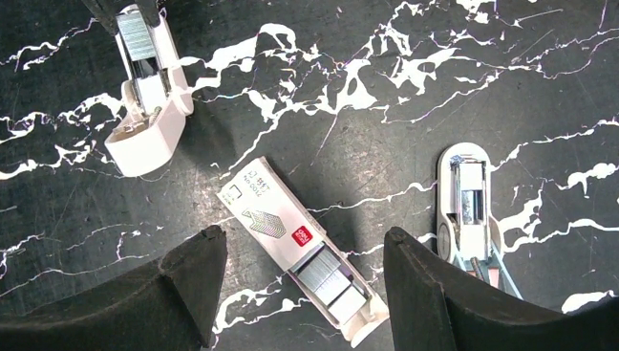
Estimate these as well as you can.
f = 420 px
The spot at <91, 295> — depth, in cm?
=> 8.7 centimeters, roughly.
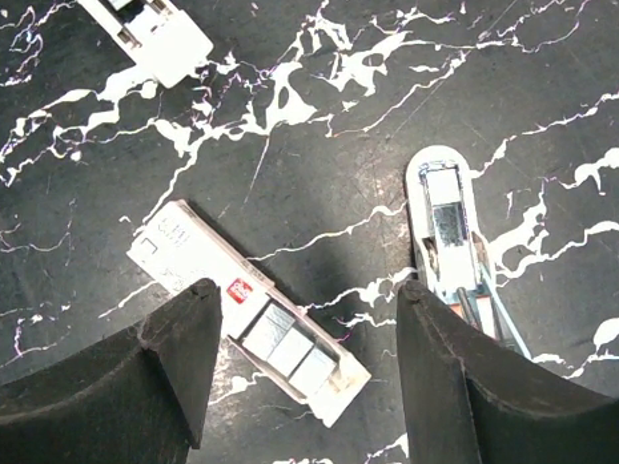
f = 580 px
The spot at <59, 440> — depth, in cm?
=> 6.3 centimeters, roughly.
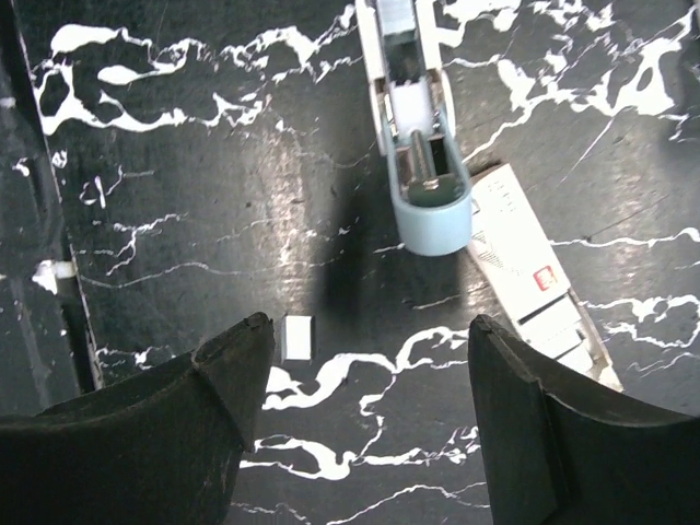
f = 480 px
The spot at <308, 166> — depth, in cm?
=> 19.4 centimeters, roughly.
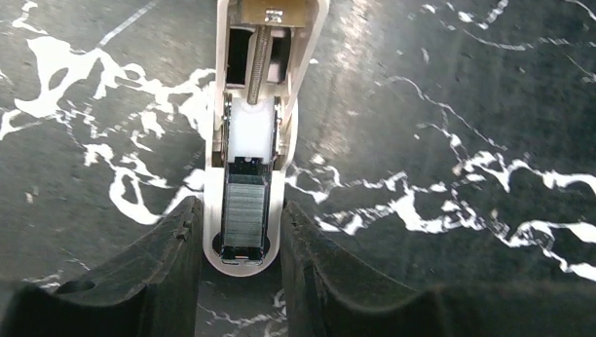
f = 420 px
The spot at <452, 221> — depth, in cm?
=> 16.6 centimeters, roughly.
